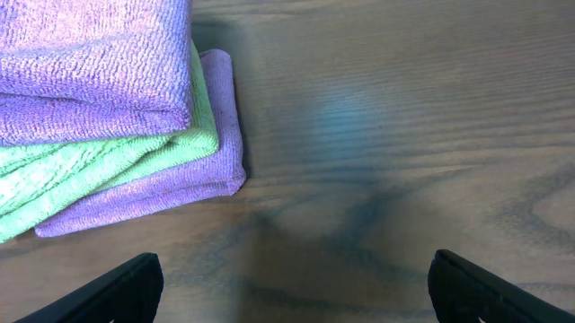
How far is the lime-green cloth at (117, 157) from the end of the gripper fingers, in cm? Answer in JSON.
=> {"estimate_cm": 12.1}
